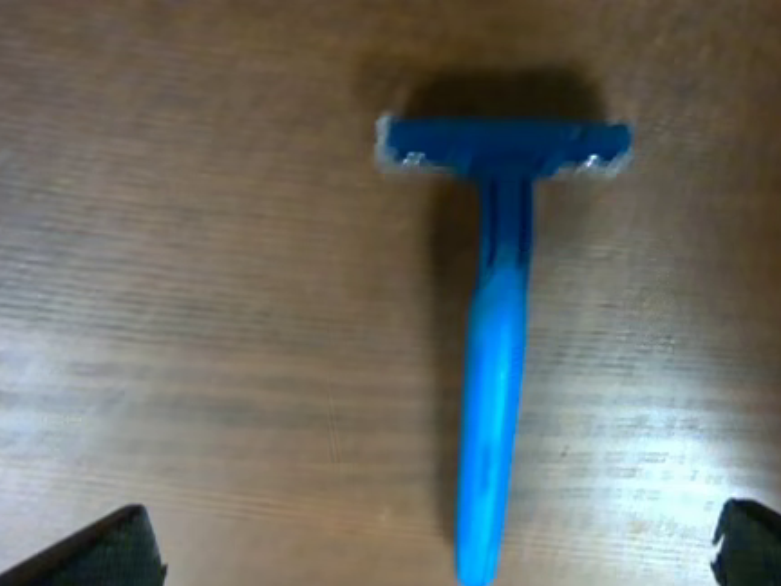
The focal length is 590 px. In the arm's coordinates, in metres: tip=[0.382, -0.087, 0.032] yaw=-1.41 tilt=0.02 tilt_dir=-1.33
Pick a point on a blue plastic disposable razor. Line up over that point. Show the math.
Blue plastic disposable razor: pixel (489, 344)
Going straight down, the gripper lands at: (438, 397)
Error right in the picture ≈ 0.009 m
Error up in the picture ≈ 0.021 m
Picture right, in the arm's axes = (cos(yaw), sin(yaw)) = (cos(-1.41), sin(-1.41)) = (0.160, -0.987)
Picture up, in the arm's axes = (-sin(yaw), cos(yaw)) = (0.987, 0.160)
Move = error right × picture right + error up × picture up = 0.009 × (0.160, -0.987) + 0.021 × (0.987, 0.160) = (0.022, -0.006) m
Target = tip + move = (0.382, -0.087) + (0.022, -0.006) = (0.404, -0.093) m
Distance to move = √(0.022² + (-0.006)²) = 0.023 m
Lined up before moving (within 0.02 m)? 0.023 ≥ 0.02, so no
